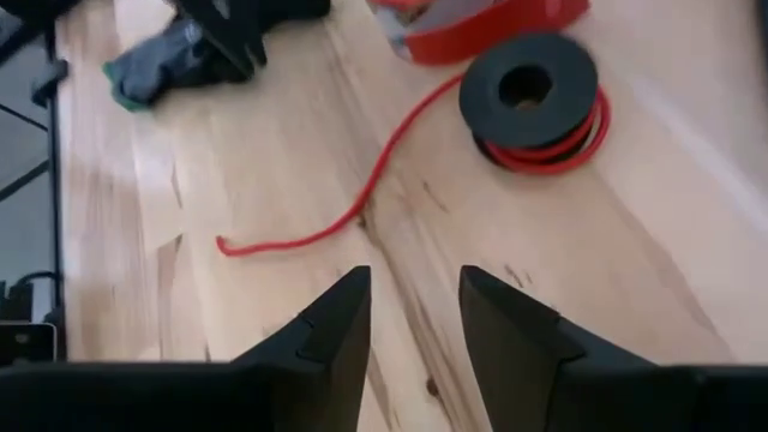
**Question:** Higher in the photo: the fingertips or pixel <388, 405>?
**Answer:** The fingertips

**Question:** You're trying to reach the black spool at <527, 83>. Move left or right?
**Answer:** Right

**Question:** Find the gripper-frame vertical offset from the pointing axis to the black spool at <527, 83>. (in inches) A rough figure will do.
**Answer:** Up 2 inches

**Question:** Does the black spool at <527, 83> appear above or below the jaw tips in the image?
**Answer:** Above

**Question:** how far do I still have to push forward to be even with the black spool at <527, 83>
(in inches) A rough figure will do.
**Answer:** About 5 inches

